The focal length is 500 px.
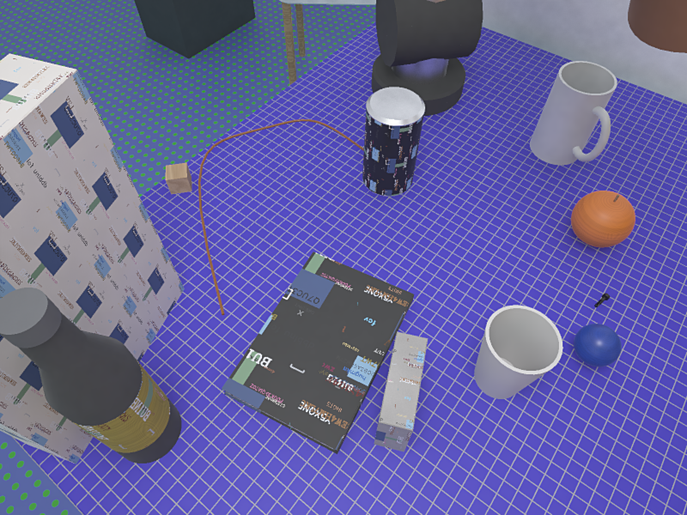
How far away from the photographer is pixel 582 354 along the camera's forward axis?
1.600ft

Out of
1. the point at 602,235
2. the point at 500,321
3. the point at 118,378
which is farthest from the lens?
the point at 602,235

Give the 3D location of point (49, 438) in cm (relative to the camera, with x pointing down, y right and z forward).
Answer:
(14.6, -23.8, 40.1)

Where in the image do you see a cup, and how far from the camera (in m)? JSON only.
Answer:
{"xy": [519, 348], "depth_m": 0.482}

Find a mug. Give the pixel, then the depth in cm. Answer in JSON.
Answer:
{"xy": [574, 114], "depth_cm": 60.5}

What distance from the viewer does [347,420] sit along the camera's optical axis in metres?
0.458

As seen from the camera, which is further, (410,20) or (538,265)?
(410,20)

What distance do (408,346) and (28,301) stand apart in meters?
0.291

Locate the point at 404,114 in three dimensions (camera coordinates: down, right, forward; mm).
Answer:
(-156, 66, 542)

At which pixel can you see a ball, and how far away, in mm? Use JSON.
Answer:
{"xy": [597, 345], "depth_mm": 476}

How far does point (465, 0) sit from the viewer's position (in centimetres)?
62.8

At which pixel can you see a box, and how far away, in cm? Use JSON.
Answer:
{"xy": [401, 392], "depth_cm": 41.7}

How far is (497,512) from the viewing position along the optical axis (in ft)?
1.401

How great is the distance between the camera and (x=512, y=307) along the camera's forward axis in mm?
443

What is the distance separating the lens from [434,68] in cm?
69.4

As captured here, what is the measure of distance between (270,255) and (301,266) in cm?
4.1

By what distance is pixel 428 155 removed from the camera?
26.75 inches

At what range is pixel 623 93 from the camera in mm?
761

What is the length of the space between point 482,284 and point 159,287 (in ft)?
1.143

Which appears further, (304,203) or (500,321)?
(304,203)

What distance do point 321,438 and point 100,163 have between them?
0.295 m
